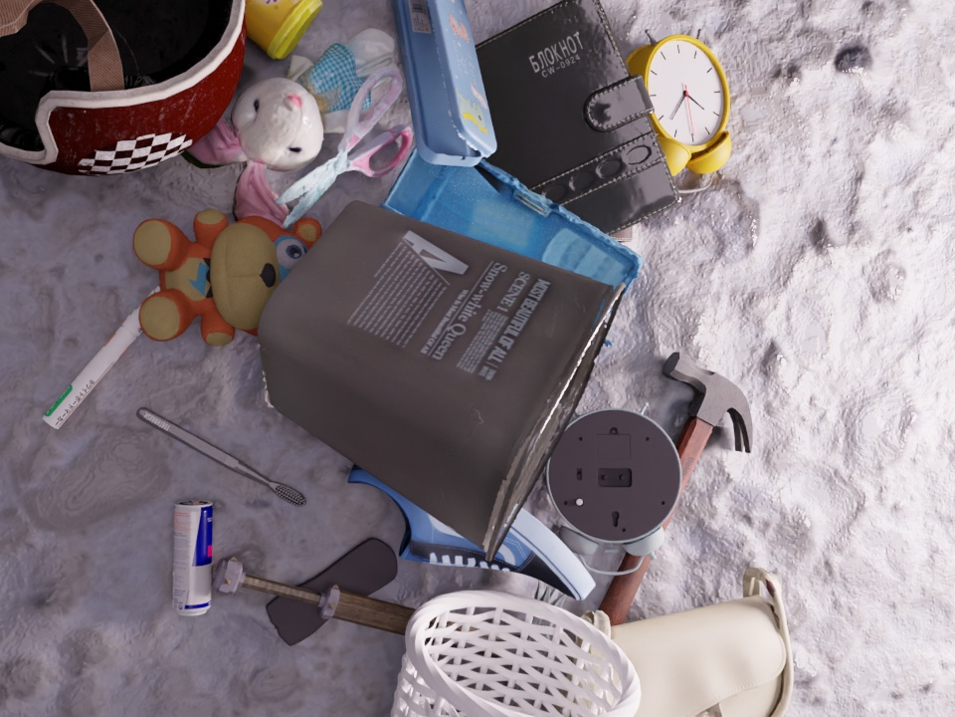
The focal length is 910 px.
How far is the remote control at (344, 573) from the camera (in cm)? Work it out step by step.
Edges: (274, 626), (394, 550)
Actual size parallel to the image plane ≈ 12.8 cm
Apparent size = √((394 − 274)² + (626 − 550)²) = 142 px
Depth = focal length × actual size / apparent size = 910 × 12.8 / 142 = 82.0 cm
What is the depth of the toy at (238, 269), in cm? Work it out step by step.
Edges: (133, 234), (321, 234)
Actual size parallel to the image plane ≈ 15.8 cm
Apparent size = 321 − 133 = 188 px
Depth = focal length × actual size / apparent size = 910 × 15.8 / 188 = 76.5 cm
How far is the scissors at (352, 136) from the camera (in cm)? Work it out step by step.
Edges: (401, 74), (285, 228)
Actual size parallel to the image plane ≈ 16.1 cm
Apparent size = √((401 − 285)² + (228 − 74)²) = 193 px
Depth = focal length × actual size / apparent size = 910 × 16.1 / 193 = 75.9 cm
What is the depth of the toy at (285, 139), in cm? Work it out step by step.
Edges: (184, 156), (395, 45)
Actual size parallel to the image plane ≈ 20.2 cm
Apparent size = √((395 − 184)² + (156 − 45)²) = 238 px
Depth = focal length × actual size / apparent size = 910 × 20.2 / 238 = 77.2 cm
